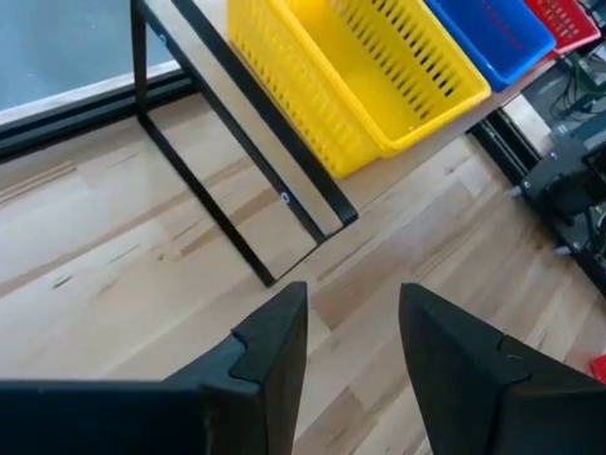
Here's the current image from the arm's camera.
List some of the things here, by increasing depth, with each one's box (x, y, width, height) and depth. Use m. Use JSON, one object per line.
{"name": "yellow plastic basket", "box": [227, 0, 263, 178], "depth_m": 0.304}
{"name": "blue plastic basket", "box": [425, 0, 131, 92], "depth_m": 0.381}

